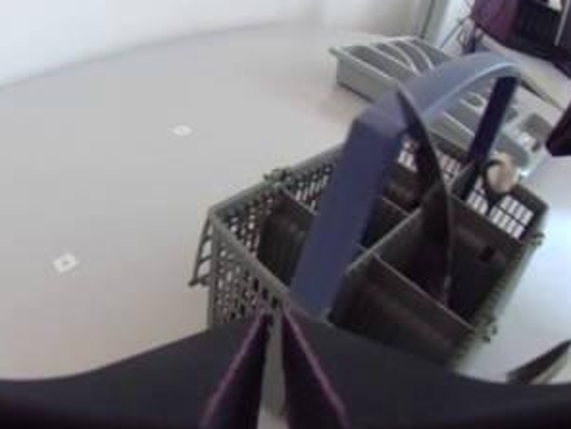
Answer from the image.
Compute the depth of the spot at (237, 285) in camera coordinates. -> 23.1 cm.
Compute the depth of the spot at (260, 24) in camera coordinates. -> 89.0 cm.
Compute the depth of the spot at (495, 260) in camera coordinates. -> 28.8 cm.
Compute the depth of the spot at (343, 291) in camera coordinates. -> 23.2 cm.
